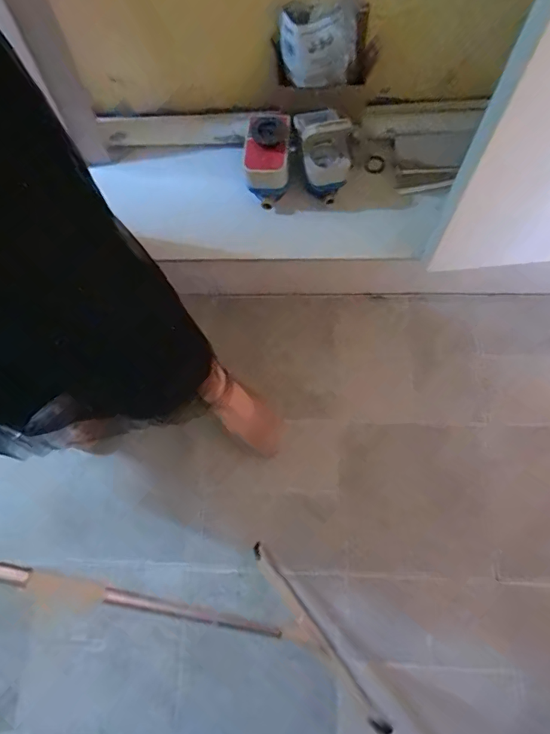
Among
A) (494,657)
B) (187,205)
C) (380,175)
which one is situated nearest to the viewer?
(494,657)

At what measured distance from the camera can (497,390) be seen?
0.963 meters

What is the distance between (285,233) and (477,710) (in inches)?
38.81

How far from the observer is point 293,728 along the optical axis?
81.8cm

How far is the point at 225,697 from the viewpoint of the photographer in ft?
2.766

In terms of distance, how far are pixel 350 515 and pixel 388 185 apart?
69.1 cm

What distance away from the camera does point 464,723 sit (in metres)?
0.801

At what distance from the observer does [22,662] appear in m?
0.874

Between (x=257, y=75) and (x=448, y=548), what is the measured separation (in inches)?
39.40

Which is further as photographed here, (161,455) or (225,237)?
(225,237)

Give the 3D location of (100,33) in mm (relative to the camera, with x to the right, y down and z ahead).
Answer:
(-366, -698, 974)

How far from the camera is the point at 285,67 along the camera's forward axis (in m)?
0.888

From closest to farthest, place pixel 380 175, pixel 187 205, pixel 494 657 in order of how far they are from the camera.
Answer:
pixel 494 657 < pixel 380 175 < pixel 187 205

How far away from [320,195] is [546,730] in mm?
1035

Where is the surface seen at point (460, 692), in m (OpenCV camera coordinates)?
(0.323, 0.568, 0.809)

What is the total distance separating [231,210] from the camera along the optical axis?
3.530ft

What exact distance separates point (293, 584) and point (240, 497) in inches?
7.53

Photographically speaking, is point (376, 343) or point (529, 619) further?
point (376, 343)

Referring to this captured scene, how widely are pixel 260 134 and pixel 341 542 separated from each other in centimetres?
82.1

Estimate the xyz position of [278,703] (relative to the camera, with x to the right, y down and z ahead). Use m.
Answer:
(0.007, 0.607, 0.839)

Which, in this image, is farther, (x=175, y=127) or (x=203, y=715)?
(x=175, y=127)

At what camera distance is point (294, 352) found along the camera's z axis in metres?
1.014

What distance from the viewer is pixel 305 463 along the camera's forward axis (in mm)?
936
